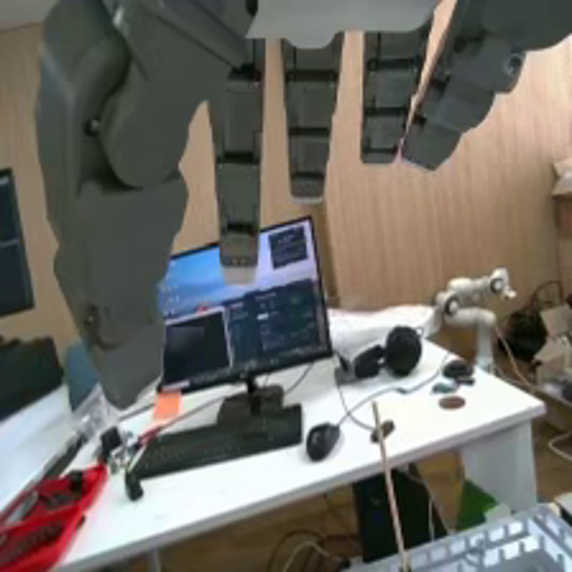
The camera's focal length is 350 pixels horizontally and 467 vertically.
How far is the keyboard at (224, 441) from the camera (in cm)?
90.3
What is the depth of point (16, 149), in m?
2.537
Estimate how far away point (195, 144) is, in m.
2.665
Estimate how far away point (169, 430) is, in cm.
106.0
